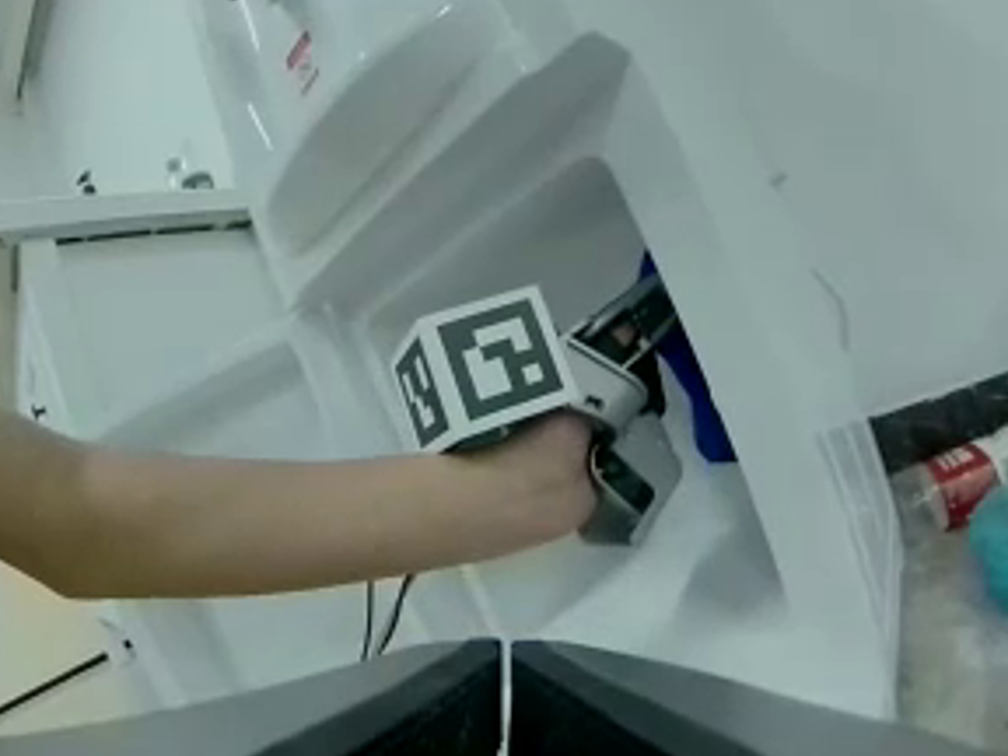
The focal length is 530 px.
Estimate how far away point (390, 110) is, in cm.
24.8
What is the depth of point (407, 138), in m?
0.261
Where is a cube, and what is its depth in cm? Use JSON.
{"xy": [498, 376], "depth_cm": 26.5}
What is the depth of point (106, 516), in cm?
23.6
